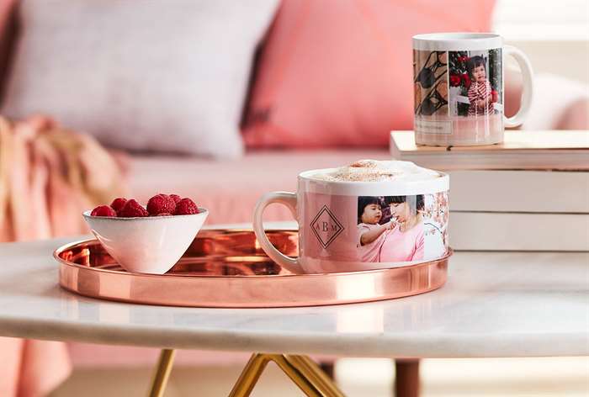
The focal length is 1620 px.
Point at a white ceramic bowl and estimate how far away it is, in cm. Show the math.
Pixel: (146, 240)
Edge pixels: (98, 238), (193, 238)
Size in the image = 193 - 98 = 95 px
True size ≈ 8.0 cm
Depth = focal length · true size / size in the image = 1620 · 8.0 / 95 = 136.4 cm
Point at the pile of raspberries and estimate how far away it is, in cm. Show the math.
Pixel: (152, 207)
Edge pixels: (92, 210), (196, 205)
Size in the image = √((196 - 92)² + (210 - 205)²) = 104 px
True size ≈ 8.7 cm
Depth = focal length · true size / size in the image = 1620 · 8.7 / 104 = 135.5 cm
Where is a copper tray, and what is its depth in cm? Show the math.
Pixel: (235, 276)
Edge pixels: (60, 272), (443, 283)
Size in the image = √((443 - 60)² + (283 - 272)²) = 383 px
True size ≈ 30.0 cm
Depth = focal length · true size / size in the image = 1620 · 30.0 / 383 = 126.9 cm
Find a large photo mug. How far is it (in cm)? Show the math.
Pixel: (361, 222)
Edge pixels: (255, 229), (447, 215)
Size in the image = √((447 - 255)² + (229 - 215)²) = 193 px
True size ≈ 15.4 cm
Depth = focal length · true size / size in the image = 1620 · 15.4 / 193 = 129.3 cm
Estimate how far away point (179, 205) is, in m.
1.364
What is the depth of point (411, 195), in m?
1.294
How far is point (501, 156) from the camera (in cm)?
149.6
